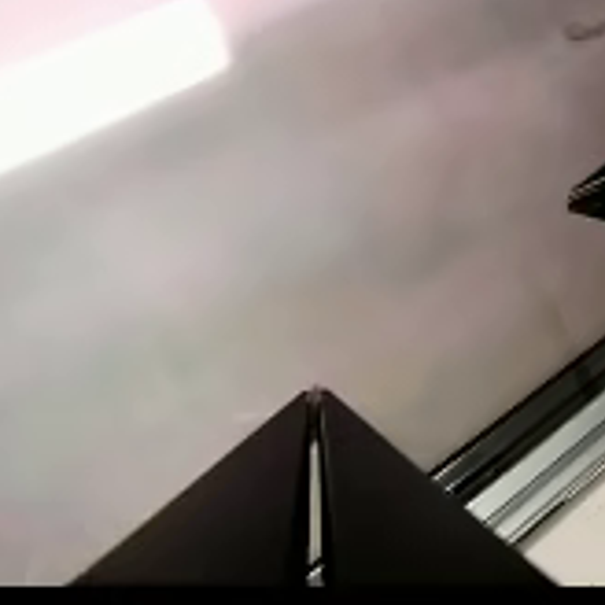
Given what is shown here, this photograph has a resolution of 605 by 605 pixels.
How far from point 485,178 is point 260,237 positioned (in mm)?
161

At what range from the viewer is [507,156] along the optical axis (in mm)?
587

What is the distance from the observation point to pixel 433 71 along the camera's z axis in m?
0.579

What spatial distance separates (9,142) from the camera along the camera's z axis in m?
0.480

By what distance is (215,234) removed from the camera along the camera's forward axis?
0.506 meters

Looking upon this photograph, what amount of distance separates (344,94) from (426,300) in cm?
13.9

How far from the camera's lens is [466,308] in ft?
1.830

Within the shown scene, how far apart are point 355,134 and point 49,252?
20.1cm

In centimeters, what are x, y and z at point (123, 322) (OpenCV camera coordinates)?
(-9.7, 1.1, 48.1)

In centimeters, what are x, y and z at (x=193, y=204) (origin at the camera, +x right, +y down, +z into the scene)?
(-6.2, -5.6, 50.4)

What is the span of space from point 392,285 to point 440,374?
2.44 inches

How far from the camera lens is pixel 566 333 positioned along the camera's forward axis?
0.587 m

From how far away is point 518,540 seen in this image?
1.832 feet

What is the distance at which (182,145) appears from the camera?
0.512 metres

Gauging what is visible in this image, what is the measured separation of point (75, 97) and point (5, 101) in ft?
0.124

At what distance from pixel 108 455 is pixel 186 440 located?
0.141ft

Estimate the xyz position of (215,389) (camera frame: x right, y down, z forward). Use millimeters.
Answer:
(-48, 48, 491)

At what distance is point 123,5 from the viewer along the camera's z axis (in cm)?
51.5
